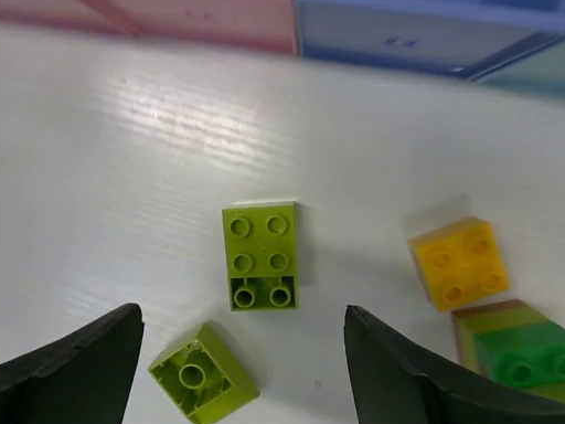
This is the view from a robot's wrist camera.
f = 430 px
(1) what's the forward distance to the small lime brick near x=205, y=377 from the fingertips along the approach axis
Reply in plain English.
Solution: Roughly 0.9 cm.
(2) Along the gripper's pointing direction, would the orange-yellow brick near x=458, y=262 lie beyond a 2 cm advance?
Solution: yes
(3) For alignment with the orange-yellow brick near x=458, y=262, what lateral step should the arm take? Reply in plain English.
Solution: About 9.1 cm right.
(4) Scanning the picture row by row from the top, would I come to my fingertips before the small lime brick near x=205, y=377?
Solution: Yes.
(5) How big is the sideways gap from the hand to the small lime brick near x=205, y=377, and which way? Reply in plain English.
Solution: About 1.9 cm left, I think.
